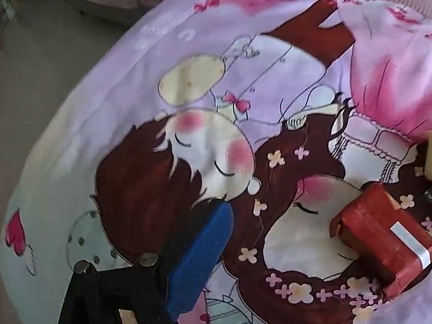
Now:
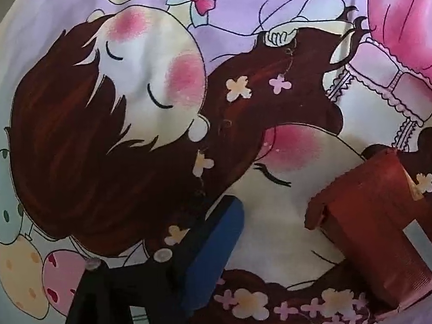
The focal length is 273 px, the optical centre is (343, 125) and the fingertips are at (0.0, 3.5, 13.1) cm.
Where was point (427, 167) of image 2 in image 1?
[407, 191]
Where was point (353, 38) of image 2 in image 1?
[344, 114]
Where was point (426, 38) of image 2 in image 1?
[396, 102]
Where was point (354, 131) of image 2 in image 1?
[353, 175]
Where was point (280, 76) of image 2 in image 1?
[301, 147]
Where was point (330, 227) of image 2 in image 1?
[346, 236]
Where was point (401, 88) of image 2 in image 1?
[382, 142]
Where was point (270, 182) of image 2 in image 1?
[305, 212]
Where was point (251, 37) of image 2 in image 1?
[278, 125]
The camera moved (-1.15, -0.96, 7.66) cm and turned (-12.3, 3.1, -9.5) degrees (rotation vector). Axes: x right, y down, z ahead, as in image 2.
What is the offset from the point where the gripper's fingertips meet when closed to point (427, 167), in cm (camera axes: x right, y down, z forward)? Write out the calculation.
Match in image 1: (407, 191)
Lens distortion: small
With the camera's turn undone = (407, 191) rotated by (12.3, -3.1, 9.5) degrees = (383, 139)
Shift in x = 383 - 427 = -44 px
Pixels from centre = 383 - 343 = 40 px
Depth = (focal length * move right - pixels from centre * move ahead) / shift = (273 * (-1.15) - 40 * 7.66) / (-44) = (-313.95 - 306.4) / (-44) = -620.35 / (-44) = 14.1 cm
Right of the camera ≈ 4.5 cm
Down from the camera ≈ 2.3 cm
From the fingertips = (right, down, depth) - fingertips = (4.5, 2.3, 14.1) - (0.0, 3.5, 13.1) = (4.5, -1.2, 1.0) cm
Between the fingers? maybe
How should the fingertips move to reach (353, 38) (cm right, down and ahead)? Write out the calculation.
Match in image 1: (344, 114)
Lens distortion: small
With the camera's turn undone = (344, 114) rotated by (12.3, -3.1, 9.5) degrees = (336, 53)
Shift in x = 336 - 353 = -17 px
Pixels from centre = 336 - 343 = -7 px
Depth = (focal length * move right - pixels from centre * move ahead) / shift = (273 * (-1.15) - (-7) * 7.66) / (-17) = (-313.95 - (-53.62)) / (-17) = -260.33 / (-17) = 15.3 cm
Right of the camera = (x - centre x) * depth / focal length = (353 - 343) * 15.3 / 273 = 0.6 cm
Down from the camera = (y - centre y) * depth / focal length = (38 - 125) * 15.3 / 273 = -4.9 cm
From the fingertips = (right, down, depth) - fingertips = (0.6, -4.9, 15.3) - (0.0, 3.5, 13.1) = (0.6, -8.4, 2.2) cm
Between the fingers? no
